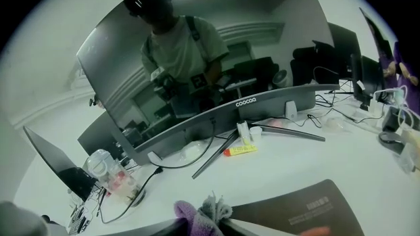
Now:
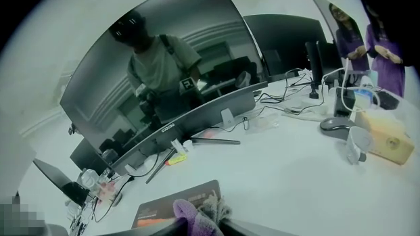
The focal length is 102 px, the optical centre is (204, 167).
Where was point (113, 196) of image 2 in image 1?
[133, 192]
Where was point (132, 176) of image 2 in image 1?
[161, 167]
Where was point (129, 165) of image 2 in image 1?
[154, 153]
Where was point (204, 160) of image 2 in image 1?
[292, 154]
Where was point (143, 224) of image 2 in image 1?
out of view
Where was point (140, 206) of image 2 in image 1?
hidden
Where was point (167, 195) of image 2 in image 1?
[256, 200]
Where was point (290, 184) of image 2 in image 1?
out of view
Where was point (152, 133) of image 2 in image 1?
[220, 105]
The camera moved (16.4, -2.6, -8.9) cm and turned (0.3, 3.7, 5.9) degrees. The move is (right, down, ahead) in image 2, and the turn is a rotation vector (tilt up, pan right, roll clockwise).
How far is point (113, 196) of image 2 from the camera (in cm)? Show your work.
Match in image 1: (133, 192)
Lens distortion: too large to triangulate
Depth ≈ 32.8 cm
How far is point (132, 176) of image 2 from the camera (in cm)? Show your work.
Match in image 1: (161, 167)
Lens distortion: too large to triangulate
Depth ≈ 43.0 cm
